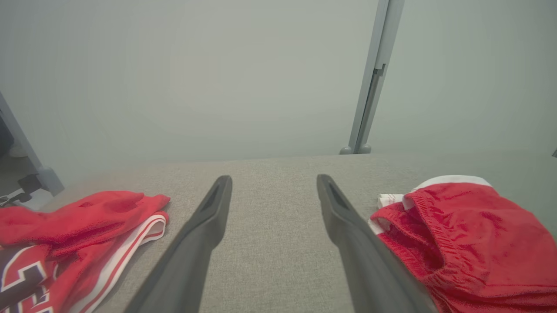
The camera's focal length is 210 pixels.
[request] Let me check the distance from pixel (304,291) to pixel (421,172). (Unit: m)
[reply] 0.301m.
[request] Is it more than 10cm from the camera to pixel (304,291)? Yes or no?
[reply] Yes.
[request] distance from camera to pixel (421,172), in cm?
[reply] 36.4cm.
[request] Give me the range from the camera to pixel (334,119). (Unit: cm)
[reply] 67.8cm.
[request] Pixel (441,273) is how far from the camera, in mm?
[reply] 162mm.
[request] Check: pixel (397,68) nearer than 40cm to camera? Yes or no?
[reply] No.
